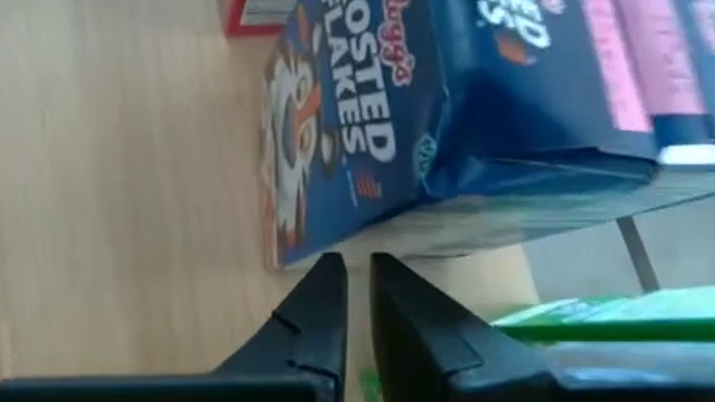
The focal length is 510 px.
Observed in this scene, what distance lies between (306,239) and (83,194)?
0.091 metres

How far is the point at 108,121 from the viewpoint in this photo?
0.173 m

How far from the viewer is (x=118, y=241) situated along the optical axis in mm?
166

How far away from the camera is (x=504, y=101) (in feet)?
0.231

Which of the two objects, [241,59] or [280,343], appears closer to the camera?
[280,343]

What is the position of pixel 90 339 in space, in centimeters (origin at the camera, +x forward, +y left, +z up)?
(15.5, 8.5, -4.4)

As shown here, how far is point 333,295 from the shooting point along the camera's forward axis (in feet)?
0.272

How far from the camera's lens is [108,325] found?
0.520 feet

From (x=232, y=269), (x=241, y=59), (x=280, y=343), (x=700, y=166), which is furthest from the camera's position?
(x=241, y=59)

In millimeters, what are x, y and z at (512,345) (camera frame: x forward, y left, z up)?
(69, -20, -19)

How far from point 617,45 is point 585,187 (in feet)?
0.077

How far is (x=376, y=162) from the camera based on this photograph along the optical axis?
8.7 cm

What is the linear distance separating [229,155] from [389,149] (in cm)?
11.9

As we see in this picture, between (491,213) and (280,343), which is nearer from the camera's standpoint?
(280,343)

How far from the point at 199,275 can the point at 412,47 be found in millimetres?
126

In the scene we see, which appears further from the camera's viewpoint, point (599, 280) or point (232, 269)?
point (599, 280)

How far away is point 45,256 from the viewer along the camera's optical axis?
15.5 centimetres

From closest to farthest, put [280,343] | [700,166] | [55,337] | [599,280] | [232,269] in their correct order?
[280,343], [700,166], [55,337], [232,269], [599,280]

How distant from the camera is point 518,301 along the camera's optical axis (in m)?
0.220

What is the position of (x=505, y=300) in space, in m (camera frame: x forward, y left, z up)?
(0.219, -0.062, -0.041)

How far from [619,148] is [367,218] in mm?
41

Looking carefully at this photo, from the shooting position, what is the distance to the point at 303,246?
0.420 feet
